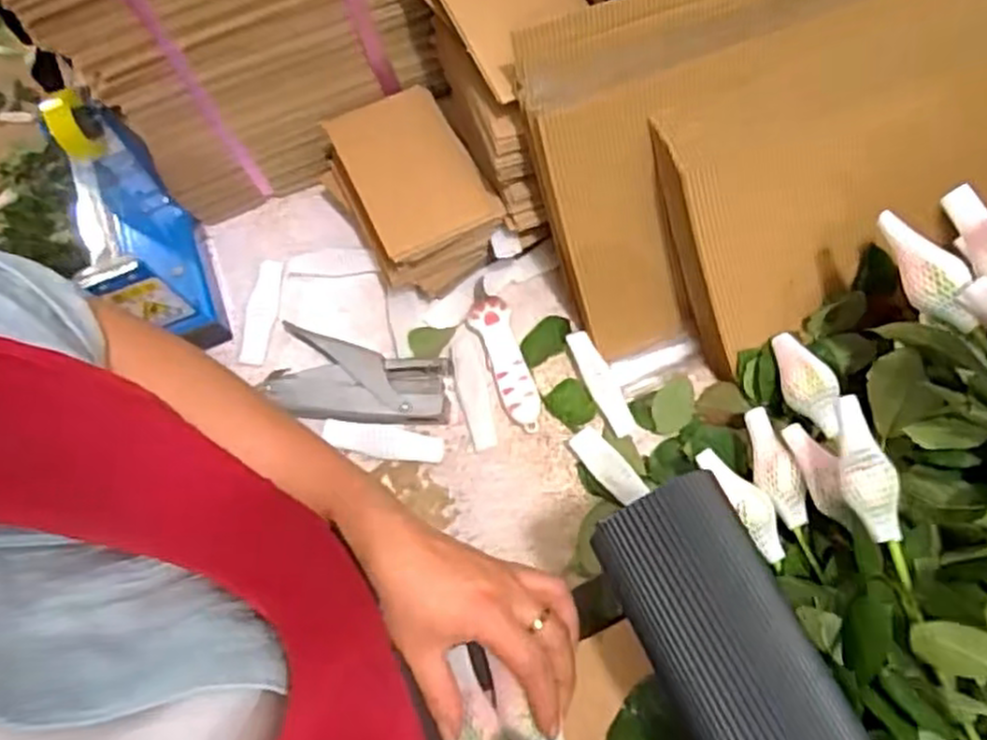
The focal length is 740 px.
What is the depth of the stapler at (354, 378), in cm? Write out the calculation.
Edge pixels: (267, 377), (446, 421)
True size across the view ≈ 14.5 cm
Apparent size = √((446 − 267)² + (421 − 377)²) = 184 px
Depth = focal length × true size / apparent size = 740 × 14.5 / 184 = 58.3 cm
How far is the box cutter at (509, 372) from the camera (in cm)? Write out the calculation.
Edge pixels: (479, 300), (535, 430)
True size across the view ≈ 11.3 cm
Apparent size = √((535 − 479)² + (430 − 300)²) = 142 px
Depth = focal length × true size / apparent size = 740 × 11.3 / 142 = 58.9 cm
